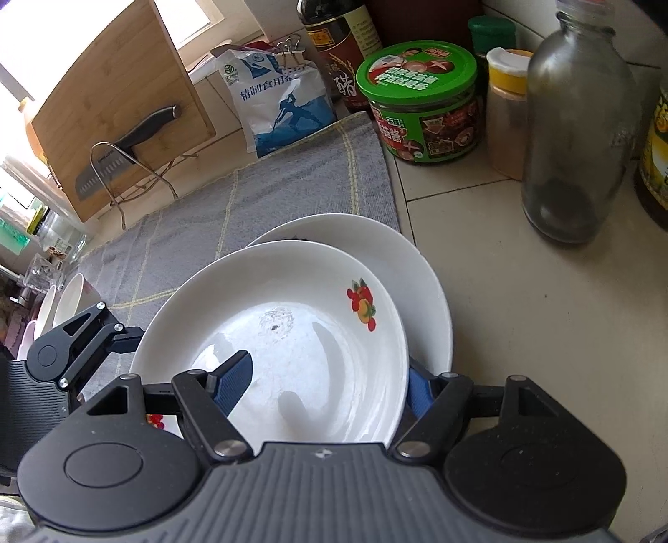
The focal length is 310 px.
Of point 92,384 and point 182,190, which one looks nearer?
point 92,384

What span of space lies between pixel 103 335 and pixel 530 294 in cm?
29.6

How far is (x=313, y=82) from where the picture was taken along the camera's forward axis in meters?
0.292

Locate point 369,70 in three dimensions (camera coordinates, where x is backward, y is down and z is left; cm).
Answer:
(-21.9, -18.6, -4.0)

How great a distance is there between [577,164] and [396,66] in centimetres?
16.8

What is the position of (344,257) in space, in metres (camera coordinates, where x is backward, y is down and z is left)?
(-0.163, -0.016, -0.011)

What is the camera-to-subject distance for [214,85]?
14.47 inches

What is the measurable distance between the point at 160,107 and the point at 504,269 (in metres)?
0.428

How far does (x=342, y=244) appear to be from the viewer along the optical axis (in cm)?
19.6

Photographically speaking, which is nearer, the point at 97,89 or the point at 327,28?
the point at 327,28

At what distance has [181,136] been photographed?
0.347m

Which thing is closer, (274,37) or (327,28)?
(327,28)

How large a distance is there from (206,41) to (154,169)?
24.4 cm

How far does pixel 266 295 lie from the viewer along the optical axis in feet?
0.638

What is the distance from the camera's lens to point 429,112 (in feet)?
0.645

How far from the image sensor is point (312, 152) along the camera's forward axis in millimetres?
318

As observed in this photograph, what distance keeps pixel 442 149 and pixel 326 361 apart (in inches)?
7.57

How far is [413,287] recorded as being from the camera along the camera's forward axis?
161mm

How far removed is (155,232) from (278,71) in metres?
0.272

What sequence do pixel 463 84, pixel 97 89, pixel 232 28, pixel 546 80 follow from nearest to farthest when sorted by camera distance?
pixel 546 80 < pixel 463 84 < pixel 97 89 < pixel 232 28

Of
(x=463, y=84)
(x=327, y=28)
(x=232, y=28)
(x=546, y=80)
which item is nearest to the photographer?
(x=546, y=80)

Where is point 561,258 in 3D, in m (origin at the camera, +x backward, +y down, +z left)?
(-0.166, -0.019, -0.162)

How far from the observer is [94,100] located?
0.309 metres
